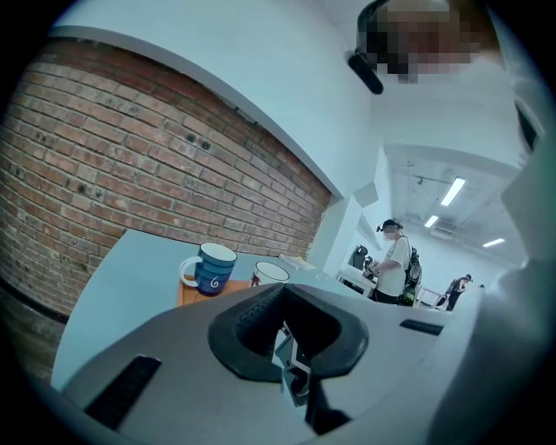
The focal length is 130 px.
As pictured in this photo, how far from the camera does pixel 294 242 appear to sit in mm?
1006

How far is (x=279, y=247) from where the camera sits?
914 mm

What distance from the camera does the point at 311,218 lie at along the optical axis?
1071mm

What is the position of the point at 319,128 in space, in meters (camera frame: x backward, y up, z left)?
(-0.677, 0.561, -0.233)

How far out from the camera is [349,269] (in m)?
1.535

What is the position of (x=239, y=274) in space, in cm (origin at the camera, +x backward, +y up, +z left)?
(-50.2, -21.7, 16.9)

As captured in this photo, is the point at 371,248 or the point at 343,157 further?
the point at 371,248

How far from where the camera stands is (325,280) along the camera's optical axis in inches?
31.69

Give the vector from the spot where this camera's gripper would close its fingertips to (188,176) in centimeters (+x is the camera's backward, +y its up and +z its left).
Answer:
(-35.5, 24.2, 39.3)

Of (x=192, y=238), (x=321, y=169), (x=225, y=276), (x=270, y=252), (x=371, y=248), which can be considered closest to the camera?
(x=225, y=276)

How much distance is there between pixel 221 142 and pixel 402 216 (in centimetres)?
602.0

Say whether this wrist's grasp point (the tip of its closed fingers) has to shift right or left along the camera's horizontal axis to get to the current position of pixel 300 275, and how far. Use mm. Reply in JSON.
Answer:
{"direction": "right", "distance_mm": 108}

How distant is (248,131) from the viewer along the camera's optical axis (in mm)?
567

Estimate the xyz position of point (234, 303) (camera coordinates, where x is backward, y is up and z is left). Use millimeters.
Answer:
(-69, -50, 28)

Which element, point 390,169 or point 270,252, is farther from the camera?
point 390,169

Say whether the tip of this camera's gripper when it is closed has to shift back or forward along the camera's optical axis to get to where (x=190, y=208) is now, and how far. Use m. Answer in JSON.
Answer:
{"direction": "forward", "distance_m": 0.395}

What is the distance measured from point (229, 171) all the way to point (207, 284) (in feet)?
1.699

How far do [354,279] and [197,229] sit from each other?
1432 mm

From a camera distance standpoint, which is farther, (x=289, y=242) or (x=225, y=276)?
(x=289, y=242)

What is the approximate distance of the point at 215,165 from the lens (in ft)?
1.724

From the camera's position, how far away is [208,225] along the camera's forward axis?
573mm

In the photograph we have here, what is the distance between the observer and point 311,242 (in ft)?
3.810

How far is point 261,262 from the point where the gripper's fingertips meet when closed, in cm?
18.0

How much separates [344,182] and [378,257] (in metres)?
5.100

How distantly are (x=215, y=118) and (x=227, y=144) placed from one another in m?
0.131

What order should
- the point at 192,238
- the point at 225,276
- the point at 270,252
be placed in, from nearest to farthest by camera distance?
the point at 225,276 < the point at 192,238 < the point at 270,252

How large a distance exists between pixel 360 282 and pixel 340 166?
3.699 ft
